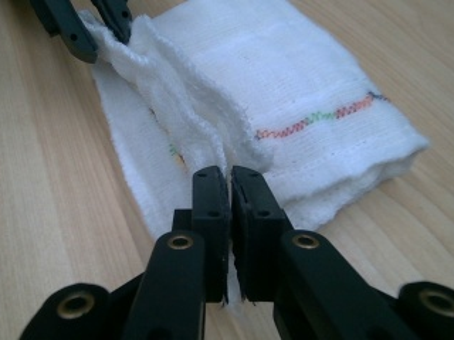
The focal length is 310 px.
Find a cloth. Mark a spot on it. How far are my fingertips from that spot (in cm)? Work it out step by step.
Where the fingertips would meet: pixel (223, 187), depth: about 11.2 cm
Cloth: pixel (234, 87), depth: about 14.7 cm
Forward = object depth - fingertip depth = 14.7 - 11.2 = 3.5 cm
Right of the fingertips: about 0.8 cm
Down from the fingertips: about -4.6 cm
Distance = sqrt(forward^2 + right^2 + down^2) = sqrt(3.5^2 + 0.8^2 + (-4.6)^2) = 5.8 cm
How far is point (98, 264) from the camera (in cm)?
13.1
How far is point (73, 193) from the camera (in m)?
0.147
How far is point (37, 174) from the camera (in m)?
0.152
